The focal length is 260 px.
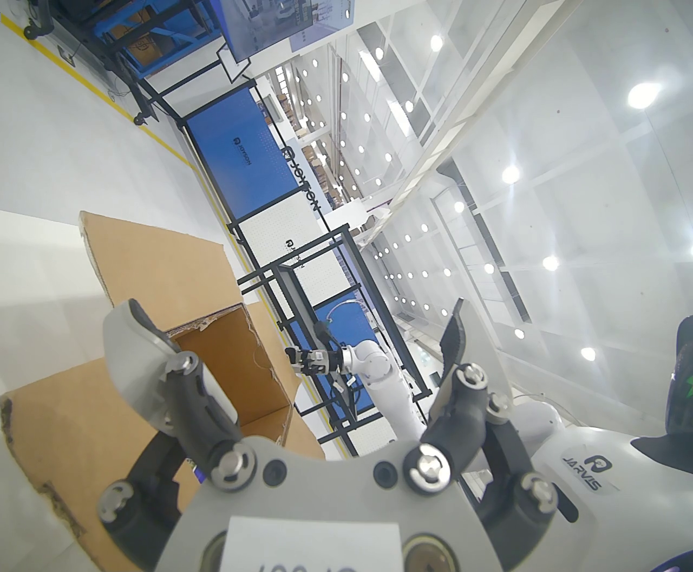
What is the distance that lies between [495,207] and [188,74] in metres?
5.201

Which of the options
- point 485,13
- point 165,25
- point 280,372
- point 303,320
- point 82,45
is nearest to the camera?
point 280,372

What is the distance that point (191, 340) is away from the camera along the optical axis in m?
0.491

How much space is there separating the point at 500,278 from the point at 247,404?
615.6 cm

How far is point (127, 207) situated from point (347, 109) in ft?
18.074

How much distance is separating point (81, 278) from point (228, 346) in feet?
0.821

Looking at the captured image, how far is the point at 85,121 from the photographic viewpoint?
1.496 m

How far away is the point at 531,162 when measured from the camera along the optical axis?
160.63 inches

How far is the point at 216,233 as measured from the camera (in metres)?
2.819

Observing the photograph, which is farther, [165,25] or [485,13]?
[485,13]

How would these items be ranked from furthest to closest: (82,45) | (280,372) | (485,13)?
1. (485,13)
2. (82,45)
3. (280,372)

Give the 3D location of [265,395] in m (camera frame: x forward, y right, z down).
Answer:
(0.496, -0.128, 0.201)

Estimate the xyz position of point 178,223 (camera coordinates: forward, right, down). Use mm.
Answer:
(2149, -1289, -567)

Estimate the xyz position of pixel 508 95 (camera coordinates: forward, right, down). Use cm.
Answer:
(390.8, 284.2, -312.6)

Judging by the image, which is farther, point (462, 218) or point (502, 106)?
point (462, 218)

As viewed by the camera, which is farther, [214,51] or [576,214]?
[576,214]

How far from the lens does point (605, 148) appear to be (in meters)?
3.266

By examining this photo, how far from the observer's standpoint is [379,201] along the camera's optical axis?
6.074 metres

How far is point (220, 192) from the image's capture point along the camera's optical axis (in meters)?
3.234

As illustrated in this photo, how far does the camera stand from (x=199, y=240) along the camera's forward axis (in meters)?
0.404

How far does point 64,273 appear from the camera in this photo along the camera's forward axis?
0.345m

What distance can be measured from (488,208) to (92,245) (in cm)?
595.2

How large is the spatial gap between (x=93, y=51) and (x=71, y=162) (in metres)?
1.277
